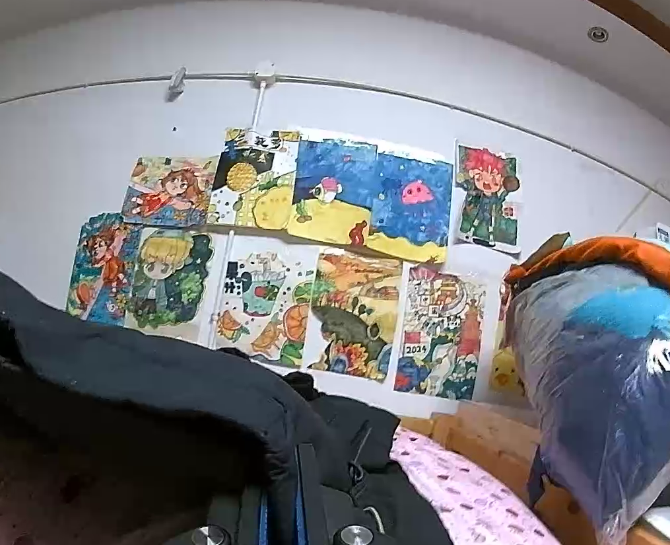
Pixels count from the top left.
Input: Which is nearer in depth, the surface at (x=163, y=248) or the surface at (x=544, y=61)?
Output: surface at (x=163, y=248)
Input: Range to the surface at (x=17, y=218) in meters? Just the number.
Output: 1.23
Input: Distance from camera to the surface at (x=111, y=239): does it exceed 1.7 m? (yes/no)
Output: no
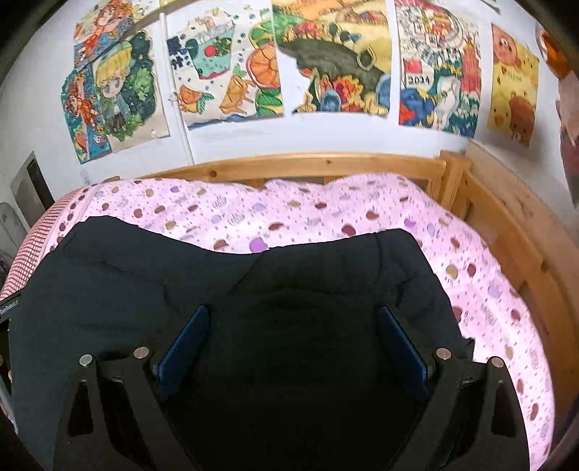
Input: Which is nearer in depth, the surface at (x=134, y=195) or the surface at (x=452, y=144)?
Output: surface at (x=134, y=195)
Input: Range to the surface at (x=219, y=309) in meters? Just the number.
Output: 0.13
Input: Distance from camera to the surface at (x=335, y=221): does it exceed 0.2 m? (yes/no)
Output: yes
